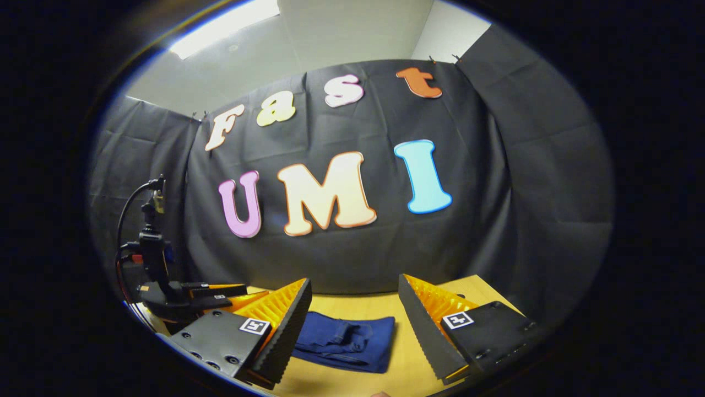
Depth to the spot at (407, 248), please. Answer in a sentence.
From the lens, the spot at (407, 248) is about 59.5 cm away.
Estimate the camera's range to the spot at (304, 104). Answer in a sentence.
The camera's distance to the spot at (304, 104) comes out to 73.3 cm.
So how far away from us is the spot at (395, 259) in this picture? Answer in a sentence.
Relative to the camera, the spot at (395, 259) sits at a depth of 60.6 cm.
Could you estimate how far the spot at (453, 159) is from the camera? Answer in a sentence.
The spot at (453, 159) appears at a camera distance of 57.1 cm.
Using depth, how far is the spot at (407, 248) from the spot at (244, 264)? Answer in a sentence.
distance from the spot at (407, 248) to the spot at (244, 264) is roughly 78.2 cm
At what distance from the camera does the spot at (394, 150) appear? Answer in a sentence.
The camera's distance to the spot at (394, 150) comes out to 63.7 cm.
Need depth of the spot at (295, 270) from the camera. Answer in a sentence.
Along the camera's viewing axis, the spot at (295, 270) is 68.9 cm out.
